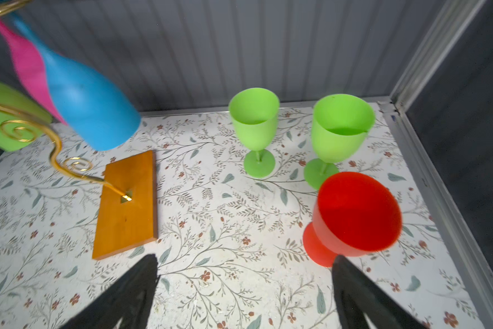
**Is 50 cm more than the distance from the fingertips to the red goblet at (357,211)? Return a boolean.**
true

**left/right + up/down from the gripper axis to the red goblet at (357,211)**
15.2 cm to the right, 8.7 cm down

